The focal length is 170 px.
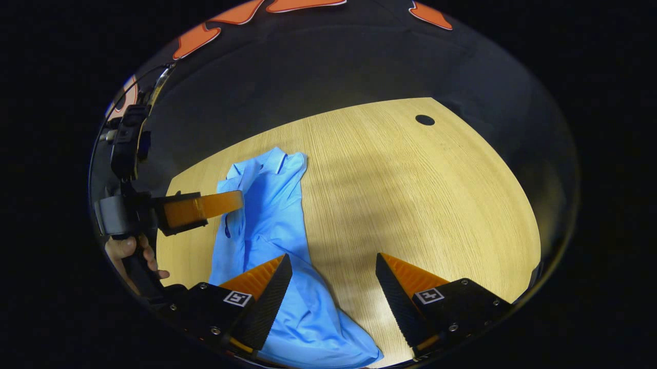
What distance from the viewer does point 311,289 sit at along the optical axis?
0.609ft

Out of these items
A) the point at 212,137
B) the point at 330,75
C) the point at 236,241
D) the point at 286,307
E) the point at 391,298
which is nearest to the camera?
the point at 391,298

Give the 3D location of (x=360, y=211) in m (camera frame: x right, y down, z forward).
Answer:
(0.049, 0.042, 0.252)

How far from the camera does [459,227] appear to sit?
19.2cm

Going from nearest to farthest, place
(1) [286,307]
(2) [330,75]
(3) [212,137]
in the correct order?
1. (1) [286,307]
2. (2) [330,75]
3. (3) [212,137]

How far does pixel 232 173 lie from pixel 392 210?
0.382m

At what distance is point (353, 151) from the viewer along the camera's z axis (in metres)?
0.329

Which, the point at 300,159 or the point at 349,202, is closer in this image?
the point at 349,202

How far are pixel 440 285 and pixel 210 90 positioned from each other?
52.9 centimetres

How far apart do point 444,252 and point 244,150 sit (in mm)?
551

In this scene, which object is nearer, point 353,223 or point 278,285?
point 278,285

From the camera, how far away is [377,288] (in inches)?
7.05

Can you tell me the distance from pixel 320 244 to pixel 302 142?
27.6 cm

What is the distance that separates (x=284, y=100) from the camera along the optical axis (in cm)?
36.5

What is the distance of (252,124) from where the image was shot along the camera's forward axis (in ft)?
1.386

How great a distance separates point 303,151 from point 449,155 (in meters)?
0.327

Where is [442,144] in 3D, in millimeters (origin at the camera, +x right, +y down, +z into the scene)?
(248, -109, 285)

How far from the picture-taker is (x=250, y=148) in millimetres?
433

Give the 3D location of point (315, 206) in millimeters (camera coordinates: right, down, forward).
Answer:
(-23, 35, 276)

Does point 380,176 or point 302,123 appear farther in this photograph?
point 302,123

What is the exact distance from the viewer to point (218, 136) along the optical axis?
414 mm

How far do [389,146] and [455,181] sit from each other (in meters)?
0.156

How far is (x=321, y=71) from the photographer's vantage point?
0.294 meters
